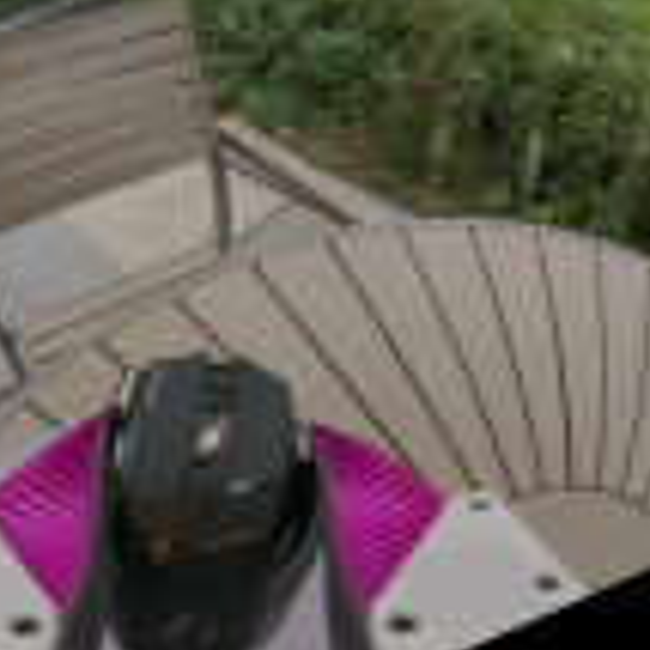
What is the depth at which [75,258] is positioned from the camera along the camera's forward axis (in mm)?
1524

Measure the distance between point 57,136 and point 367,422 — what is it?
649mm

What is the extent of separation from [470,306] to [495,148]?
57.18 inches

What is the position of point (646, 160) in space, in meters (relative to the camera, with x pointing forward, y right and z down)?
(1.266, 0.954, -0.400)

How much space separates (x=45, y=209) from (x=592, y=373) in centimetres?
76.2

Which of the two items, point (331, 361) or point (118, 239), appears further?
point (118, 239)

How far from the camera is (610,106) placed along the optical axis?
1.32 m

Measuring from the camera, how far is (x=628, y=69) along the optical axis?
47.94 inches

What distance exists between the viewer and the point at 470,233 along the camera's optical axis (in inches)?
19.77

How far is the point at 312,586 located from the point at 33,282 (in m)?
1.47

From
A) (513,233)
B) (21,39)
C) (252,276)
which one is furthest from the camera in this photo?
(21,39)

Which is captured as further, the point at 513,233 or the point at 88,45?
the point at 88,45

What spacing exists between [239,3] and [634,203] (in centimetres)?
169.4

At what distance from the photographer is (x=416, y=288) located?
44.8 cm

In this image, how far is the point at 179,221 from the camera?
5.564ft

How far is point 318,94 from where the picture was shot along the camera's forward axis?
2.02m

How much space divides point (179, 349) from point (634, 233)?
1539 millimetres

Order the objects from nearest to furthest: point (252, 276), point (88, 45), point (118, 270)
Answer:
point (252, 276) < point (88, 45) < point (118, 270)

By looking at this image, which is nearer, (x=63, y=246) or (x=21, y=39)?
(x=21, y=39)

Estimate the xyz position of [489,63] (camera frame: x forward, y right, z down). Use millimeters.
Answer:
(1565, 585, -826)

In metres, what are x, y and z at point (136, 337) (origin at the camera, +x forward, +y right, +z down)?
(0.389, -0.142, 0.012)

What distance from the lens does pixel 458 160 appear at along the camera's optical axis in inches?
67.37

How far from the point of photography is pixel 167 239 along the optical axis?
1629 mm
